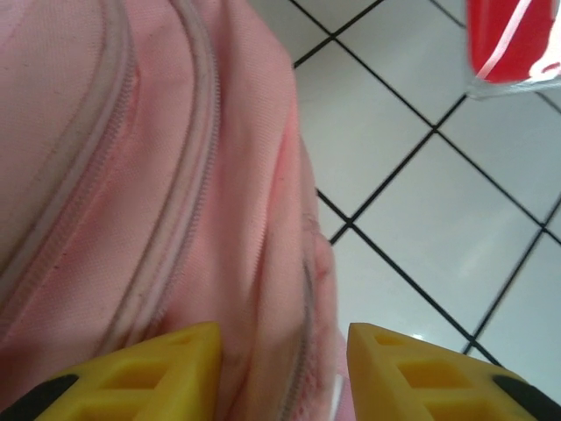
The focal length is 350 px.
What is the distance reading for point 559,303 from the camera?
22.2cm

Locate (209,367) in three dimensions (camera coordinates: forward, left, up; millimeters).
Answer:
(83, 17, -37)

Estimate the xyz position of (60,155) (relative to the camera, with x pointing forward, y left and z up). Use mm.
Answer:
(82, 52, 14)

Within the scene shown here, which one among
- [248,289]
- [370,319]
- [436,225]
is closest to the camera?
[248,289]

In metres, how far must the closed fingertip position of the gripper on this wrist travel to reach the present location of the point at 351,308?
0.112

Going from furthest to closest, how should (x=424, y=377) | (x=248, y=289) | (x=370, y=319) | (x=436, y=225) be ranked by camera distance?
(x=436, y=225) → (x=370, y=319) → (x=248, y=289) → (x=424, y=377)

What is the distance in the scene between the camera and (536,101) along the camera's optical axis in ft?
0.895

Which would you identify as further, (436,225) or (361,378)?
(436,225)

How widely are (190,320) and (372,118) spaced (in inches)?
7.57

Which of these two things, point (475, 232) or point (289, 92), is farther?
point (475, 232)

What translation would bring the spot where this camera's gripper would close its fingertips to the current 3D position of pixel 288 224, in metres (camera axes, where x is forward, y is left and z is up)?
(0.003, -0.001, 0.031)

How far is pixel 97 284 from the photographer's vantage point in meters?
0.084

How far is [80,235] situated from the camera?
3.36 inches

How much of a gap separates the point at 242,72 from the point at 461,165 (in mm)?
193

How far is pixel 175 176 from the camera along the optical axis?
0.316ft

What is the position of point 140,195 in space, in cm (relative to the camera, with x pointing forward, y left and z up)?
(9.2, 3.7, 0.5)

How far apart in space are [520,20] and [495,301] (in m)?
0.185

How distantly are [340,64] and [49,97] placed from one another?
0.207 m

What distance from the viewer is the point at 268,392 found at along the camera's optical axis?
0.087 m

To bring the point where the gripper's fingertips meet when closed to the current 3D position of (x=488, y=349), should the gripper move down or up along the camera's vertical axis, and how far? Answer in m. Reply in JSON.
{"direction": "down", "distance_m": 0.047}

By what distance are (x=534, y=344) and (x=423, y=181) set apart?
0.120m

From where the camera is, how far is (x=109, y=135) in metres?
0.089

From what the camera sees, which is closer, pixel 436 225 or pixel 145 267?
pixel 145 267

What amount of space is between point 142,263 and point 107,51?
5.7 cm

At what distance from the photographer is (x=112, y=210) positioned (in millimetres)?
89

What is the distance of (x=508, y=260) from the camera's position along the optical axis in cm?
22.4

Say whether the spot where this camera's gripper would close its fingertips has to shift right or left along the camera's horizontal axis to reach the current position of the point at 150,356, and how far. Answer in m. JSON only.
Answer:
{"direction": "left", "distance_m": 0.028}
